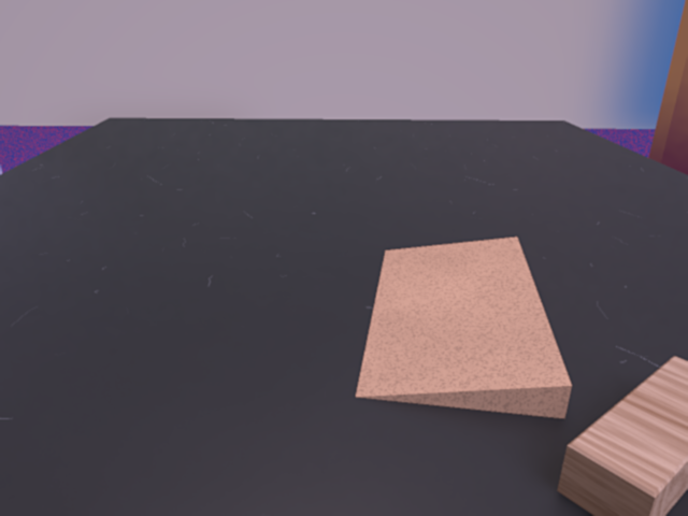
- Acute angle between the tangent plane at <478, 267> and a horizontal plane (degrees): 11 deg
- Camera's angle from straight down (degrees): 66 deg
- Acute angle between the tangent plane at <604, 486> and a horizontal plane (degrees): 90 deg
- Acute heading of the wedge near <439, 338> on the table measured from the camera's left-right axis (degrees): 82 deg
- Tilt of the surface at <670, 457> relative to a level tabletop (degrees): 0 deg
